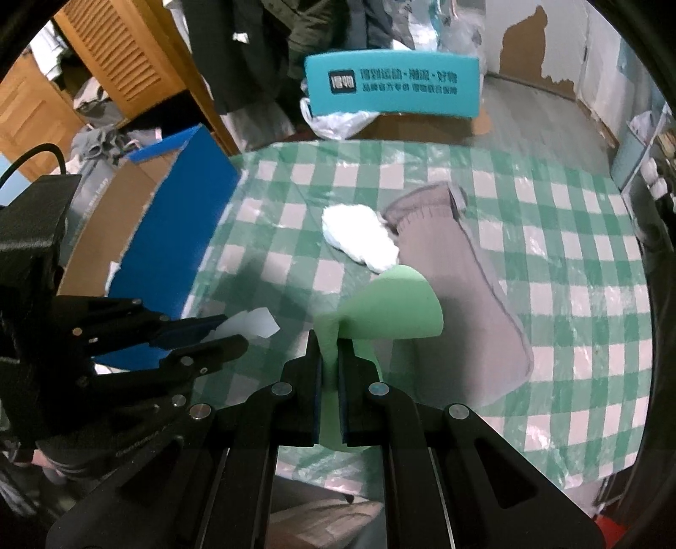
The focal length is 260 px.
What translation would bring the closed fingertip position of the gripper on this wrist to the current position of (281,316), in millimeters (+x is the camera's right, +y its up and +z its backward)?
(-48, -8, -131)

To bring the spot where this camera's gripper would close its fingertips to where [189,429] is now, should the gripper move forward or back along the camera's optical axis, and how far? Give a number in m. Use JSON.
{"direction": "back", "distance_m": 0.073}

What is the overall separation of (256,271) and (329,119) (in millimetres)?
369

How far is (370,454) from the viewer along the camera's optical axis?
6.93 inches

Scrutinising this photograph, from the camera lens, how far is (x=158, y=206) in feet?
0.75

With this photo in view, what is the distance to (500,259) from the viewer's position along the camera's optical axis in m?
0.23

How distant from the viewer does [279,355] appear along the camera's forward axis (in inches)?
9.59

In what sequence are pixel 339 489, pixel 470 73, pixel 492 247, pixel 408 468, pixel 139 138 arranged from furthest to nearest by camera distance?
pixel 139 138 > pixel 470 73 > pixel 492 247 > pixel 339 489 > pixel 408 468

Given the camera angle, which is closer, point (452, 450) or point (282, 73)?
point (452, 450)

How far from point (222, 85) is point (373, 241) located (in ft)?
1.88

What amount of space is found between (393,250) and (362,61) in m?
0.40

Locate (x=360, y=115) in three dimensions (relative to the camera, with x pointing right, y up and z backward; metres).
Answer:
(0.065, 0.311, -0.445)

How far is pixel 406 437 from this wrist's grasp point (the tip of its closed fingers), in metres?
0.08

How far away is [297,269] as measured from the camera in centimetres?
28.0

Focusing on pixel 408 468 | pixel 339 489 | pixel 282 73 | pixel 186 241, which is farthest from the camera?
pixel 282 73

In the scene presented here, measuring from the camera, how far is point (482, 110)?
0.50 metres

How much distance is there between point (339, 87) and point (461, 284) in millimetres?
438

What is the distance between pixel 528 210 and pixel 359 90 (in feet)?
1.22

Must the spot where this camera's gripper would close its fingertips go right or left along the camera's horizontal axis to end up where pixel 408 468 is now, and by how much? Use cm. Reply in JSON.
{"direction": "right", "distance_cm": 1.8}

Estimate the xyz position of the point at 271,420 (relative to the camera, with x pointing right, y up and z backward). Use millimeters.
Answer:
(-16, -42, -64)

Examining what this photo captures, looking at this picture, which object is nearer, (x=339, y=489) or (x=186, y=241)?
(x=339, y=489)

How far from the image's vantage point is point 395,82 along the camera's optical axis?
15.05 inches

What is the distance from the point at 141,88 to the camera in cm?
54.5

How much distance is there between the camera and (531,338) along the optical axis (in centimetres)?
19.3

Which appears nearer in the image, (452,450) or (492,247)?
(452,450)

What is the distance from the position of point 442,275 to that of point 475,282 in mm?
34

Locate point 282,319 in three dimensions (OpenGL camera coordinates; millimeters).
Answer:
(-45, -46, -259)
